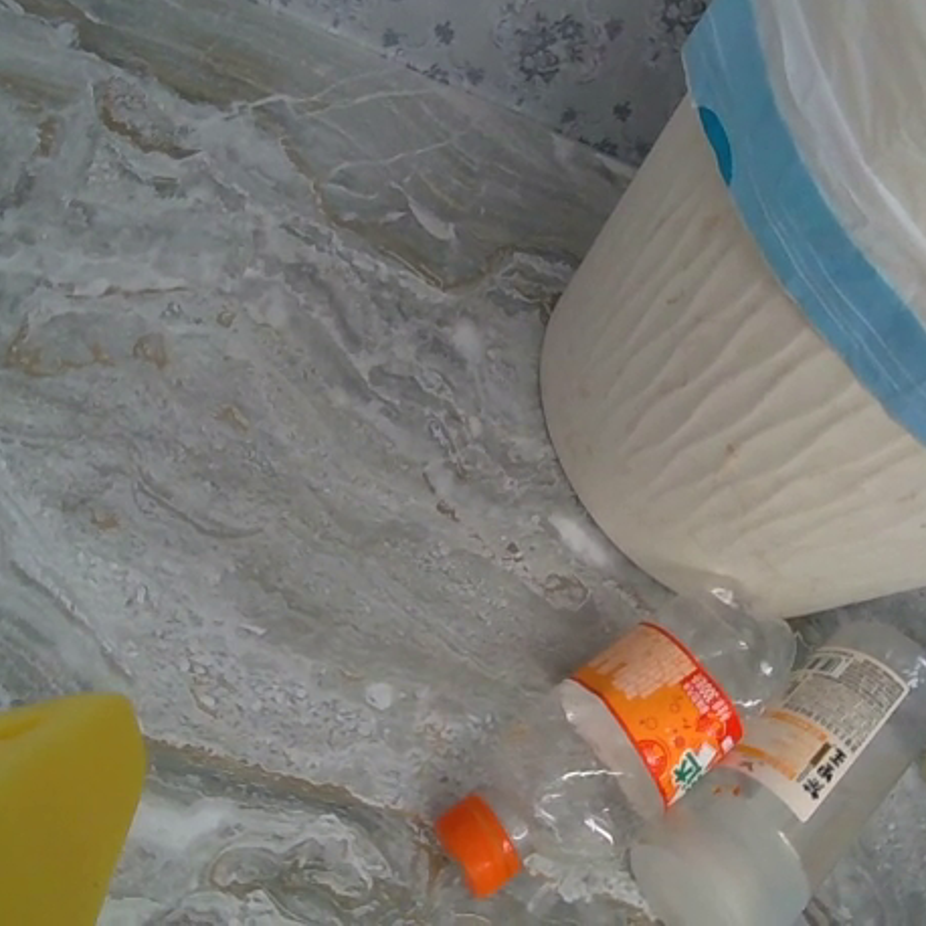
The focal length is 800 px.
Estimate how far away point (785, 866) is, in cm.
27.6
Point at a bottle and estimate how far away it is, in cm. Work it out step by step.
Position in the image: (597, 759)
Endpoints: (466, 870), (770, 617)
Apparent size = √((770 − 466)² + (870 − 617)²) = 396 px
Physical size ≈ 15.0 cm
Depth = focal length × physical size ÷ apparent size = 800 × 15.0 ÷ 396 = 30.3 cm
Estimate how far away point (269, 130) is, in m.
0.40
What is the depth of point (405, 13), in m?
0.44
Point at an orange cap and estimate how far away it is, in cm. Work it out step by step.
Position in the image: (476, 840)
Endpoints: (454, 807), (503, 881)
Apparent size = √((503 − 454)² + (881 − 807)²) = 89 px
Physical size ≈ 2.9 cm
Depth = focal length × physical size ÷ apparent size = 800 × 2.9 ÷ 89 = 26.1 cm
